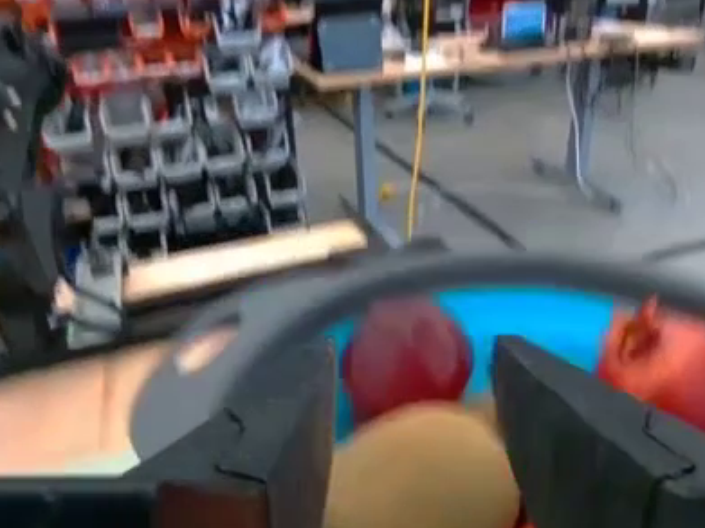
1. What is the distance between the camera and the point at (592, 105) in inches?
104 inches
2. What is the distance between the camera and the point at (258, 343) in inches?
8 inches
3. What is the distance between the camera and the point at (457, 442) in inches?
6 inches
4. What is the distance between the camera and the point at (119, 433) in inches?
19 inches
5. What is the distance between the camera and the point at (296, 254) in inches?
28 inches
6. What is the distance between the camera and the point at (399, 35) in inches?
90 inches
